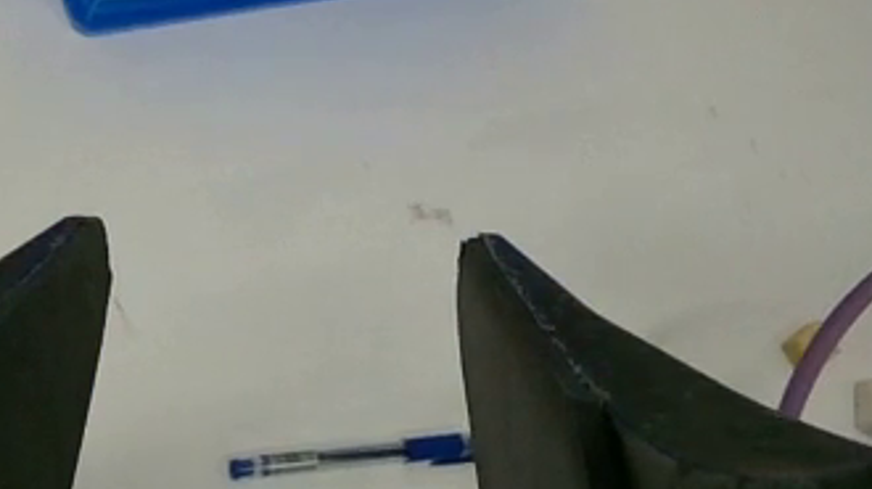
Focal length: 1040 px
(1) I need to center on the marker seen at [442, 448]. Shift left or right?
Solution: Right
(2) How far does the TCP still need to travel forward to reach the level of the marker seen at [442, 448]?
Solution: ~0.106 m
